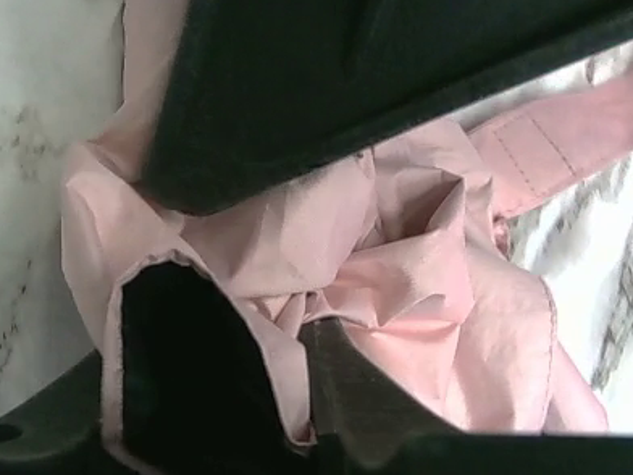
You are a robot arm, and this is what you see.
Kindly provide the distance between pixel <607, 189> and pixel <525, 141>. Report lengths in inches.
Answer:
Approx. 2.7in
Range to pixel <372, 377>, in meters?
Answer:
Approx. 0.091m
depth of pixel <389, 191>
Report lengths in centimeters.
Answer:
Approx. 14.4cm
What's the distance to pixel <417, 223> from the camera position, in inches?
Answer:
Approx. 5.9in
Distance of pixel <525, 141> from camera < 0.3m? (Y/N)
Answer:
Y
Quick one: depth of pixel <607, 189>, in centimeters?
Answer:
Approx. 25.1cm
